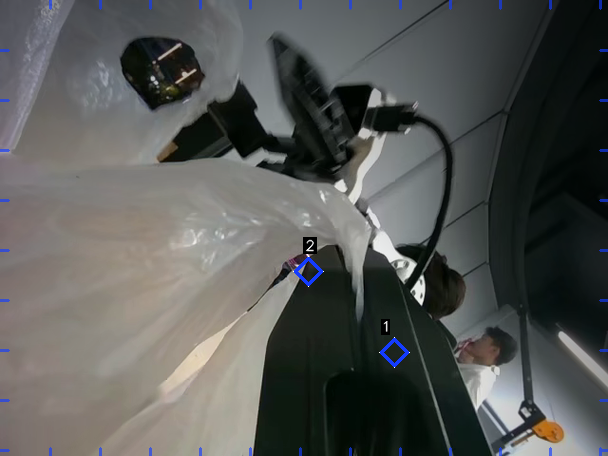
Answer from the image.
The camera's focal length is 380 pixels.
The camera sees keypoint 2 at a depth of 81 millimetres.
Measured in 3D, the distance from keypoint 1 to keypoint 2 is 26 millimetres.
